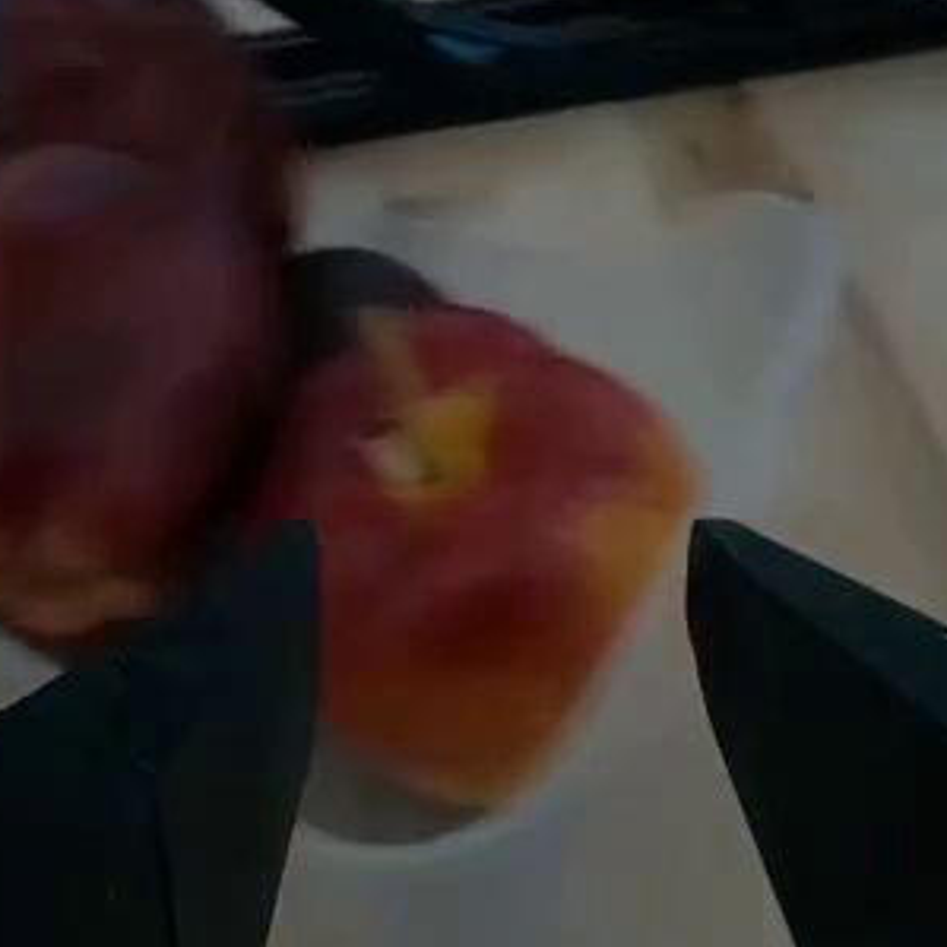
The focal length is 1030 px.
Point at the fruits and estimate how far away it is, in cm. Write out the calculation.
Pixel: (457, 540)
Opposite edges: (330, 719), (563, 353)
Size in the image = √((563 - 330)² + (719 - 353)²) = 434 px
Physical size ≈ 6.5 cm
Depth = focal length × physical size / size in the image = 1030 × 6.5 / 434 = 15.4 cm
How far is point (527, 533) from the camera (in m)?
0.144
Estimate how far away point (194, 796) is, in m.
0.063
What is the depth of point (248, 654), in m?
0.074
